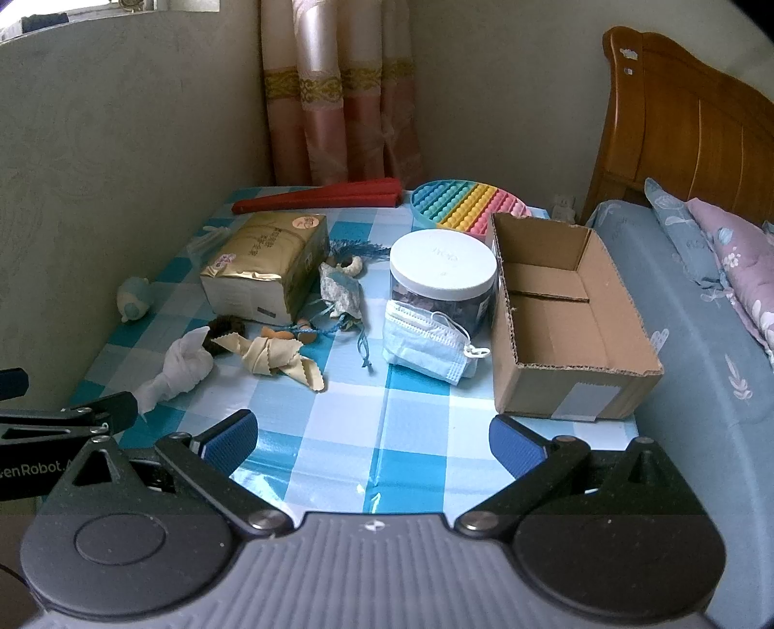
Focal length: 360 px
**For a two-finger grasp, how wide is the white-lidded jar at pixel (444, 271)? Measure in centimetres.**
roughly 9.7 centimetres

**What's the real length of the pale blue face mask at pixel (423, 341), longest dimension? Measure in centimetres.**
roughly 8.3 centimetres

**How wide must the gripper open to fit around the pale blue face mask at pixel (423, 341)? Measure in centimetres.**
roughly 5.2 centimetres

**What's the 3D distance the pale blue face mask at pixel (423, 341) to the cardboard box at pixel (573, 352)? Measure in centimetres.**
roughly 15.9 centimetres

